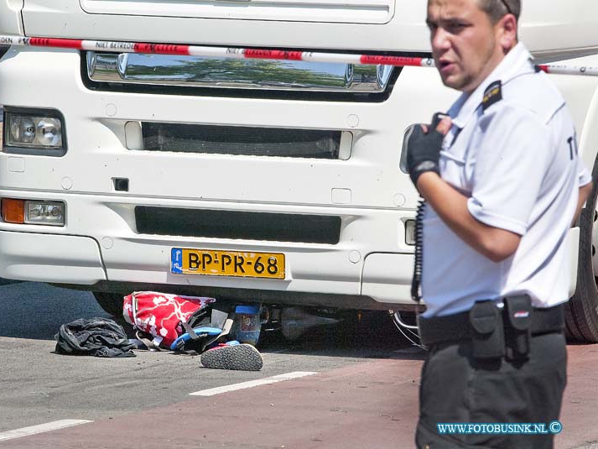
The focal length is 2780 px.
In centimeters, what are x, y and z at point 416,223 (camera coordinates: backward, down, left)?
(-592, 0, -25)

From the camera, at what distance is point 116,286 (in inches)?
573

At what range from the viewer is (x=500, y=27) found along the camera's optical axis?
563 cm

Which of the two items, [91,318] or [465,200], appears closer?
[465,200]

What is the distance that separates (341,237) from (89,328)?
157 centimetres

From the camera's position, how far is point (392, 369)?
1340 cm

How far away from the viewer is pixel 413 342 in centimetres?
1451

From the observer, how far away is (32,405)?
11736 mm

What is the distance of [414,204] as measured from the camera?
13.4 m

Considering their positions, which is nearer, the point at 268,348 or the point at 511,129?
the point at 511,129

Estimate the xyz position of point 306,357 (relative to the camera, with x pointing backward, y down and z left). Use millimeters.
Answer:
(-14102, 677, -38)

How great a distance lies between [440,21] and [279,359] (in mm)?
8401

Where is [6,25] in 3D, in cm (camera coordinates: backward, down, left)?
(-1441, -103, 152)

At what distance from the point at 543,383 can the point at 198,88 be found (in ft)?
27.5

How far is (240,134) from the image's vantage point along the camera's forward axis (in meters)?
13.8

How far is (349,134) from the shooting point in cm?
1344

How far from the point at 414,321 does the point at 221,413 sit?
3.86 meters

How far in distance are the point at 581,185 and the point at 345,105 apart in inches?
285

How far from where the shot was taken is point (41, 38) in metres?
14.2

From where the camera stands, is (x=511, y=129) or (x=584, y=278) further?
(x=584, y=278)

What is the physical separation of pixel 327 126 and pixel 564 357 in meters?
7.82
